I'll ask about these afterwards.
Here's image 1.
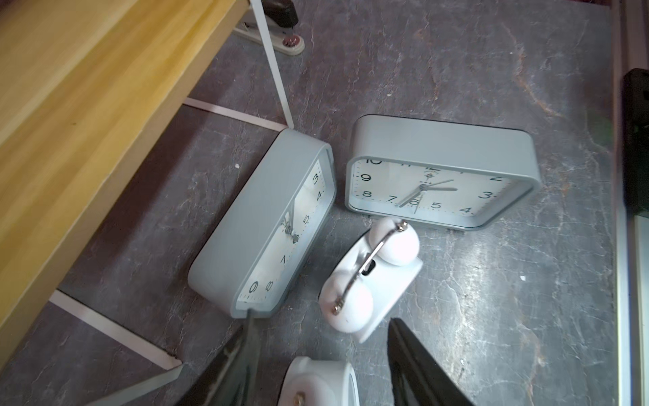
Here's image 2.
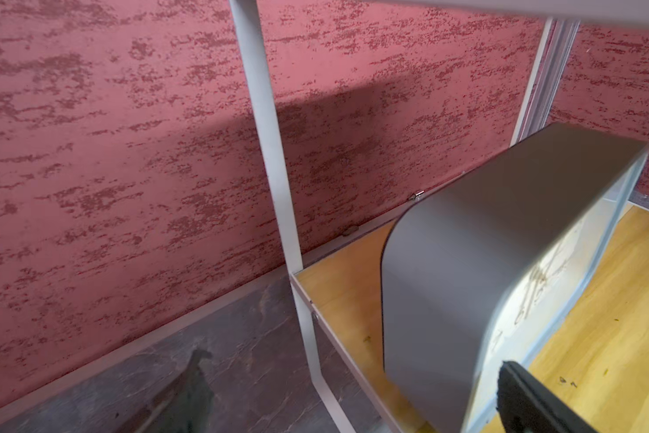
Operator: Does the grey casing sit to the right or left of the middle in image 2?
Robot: right
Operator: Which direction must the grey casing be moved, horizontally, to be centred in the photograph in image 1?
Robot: right
